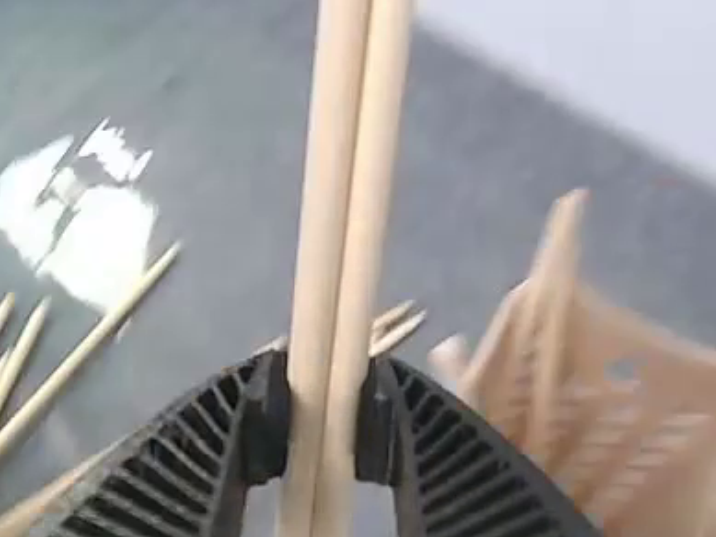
In this picture, how far from the camera is the surface at (637, 216)? Measure in mm.
Approx. 446 mm
From where this photo was taken, how far away is the surface at (475, 92)? Measure in mm.
Approx. 483 mm
How far apart, point to point, are the surface at (457, 341) and the surface at (299, 490)? Measure in mm.
Approx. 239 mm
Need depth of the surface at (413, 148) from the camera. Measure in mm.
Approx. 458 mm
in the picture how much farther away the surface at (56, 287) is than the surface at (299, 490)
Measure in mm.
Approx. 268 mm
From this vantage point, how far off is the surface at (457, 341)? Measure in mm.
Approx. 361 mm
Please report the distance between the lens and the surface at (451, 298). Measure in mm.
Approx. 410 mm
